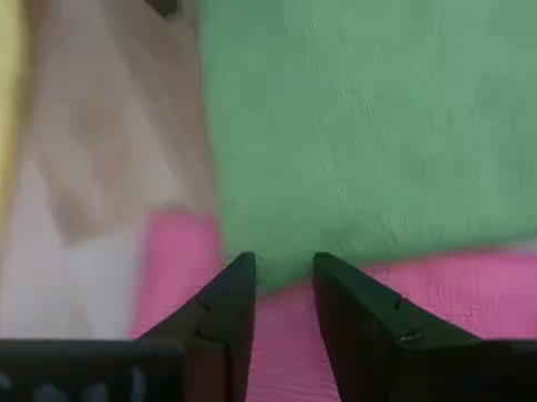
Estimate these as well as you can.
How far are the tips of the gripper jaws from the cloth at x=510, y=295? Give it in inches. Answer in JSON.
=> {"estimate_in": 2.8}
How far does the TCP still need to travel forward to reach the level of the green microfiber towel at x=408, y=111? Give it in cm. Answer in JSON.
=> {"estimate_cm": 3.4}
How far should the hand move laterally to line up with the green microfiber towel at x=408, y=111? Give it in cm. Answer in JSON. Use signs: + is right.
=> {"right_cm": 4.5}
